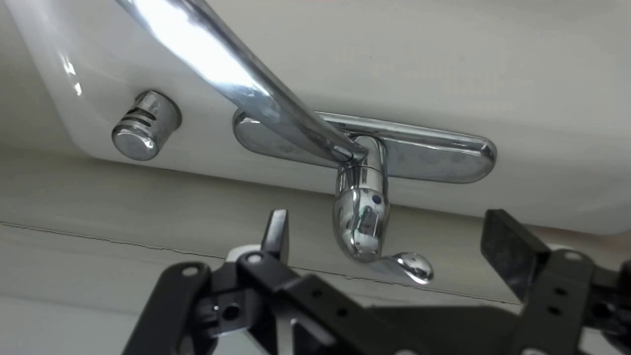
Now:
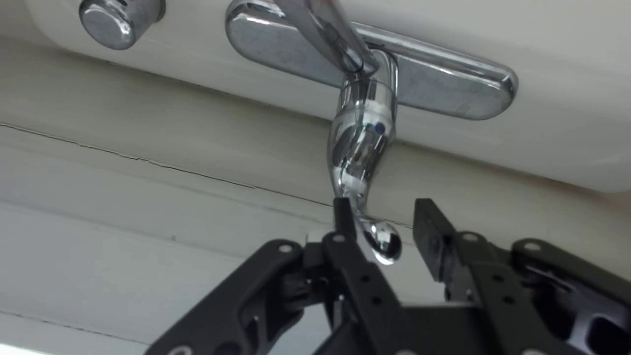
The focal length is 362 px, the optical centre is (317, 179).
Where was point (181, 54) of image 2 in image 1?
[197, 153]
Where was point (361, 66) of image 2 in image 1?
[351, 155]
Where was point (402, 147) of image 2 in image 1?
[402, 211]
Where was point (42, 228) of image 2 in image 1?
[81, 324]
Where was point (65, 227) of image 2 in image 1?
[101, 321]
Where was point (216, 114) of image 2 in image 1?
[230, 200]
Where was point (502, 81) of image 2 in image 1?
[481, 149]
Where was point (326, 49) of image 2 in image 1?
[319, 150]
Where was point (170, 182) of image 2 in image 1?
hidden
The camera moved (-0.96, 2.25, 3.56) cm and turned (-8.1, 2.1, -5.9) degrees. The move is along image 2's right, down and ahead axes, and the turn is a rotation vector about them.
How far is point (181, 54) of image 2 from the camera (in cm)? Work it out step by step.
Same point in image 1: (197, 153)
Lens distortion: small
Corrected for the turn = (197, 153) rotated by (8.1, -2.1, 5.9) degrees = (185, 87)
Disparity in y = 87 - 54 = 33 px
Pixels from centre = 87 - 179 = -92 px
Depth = (focal length * move down - pixels from centre * move ahead) / disparity = (362 * 2.25 - (-92) * 3.56) / 33 = (814.5 - (-327.52)) / 33 = 1142.02 / 33 = 34.6 cm
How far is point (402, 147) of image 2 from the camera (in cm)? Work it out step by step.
Same point in image 1: (402, 211)
Lens distortion: small
Corrected for the turn = (402, 211) rotated by (8.1, -2.1, 5.9) degrees = (387, 168)
Disparity in y = 168 - 147 = 21 px
Pixels from centre = 168 - 179 = -11 px
Depth = (focal length * move down - pixels from centre * move ahead) / disparity = (362 * 2.25 - (-11) * 3.56) / 21 = (814.5 - (-39.16)) / 21 = 853.66 / 21 = 40.7 cm
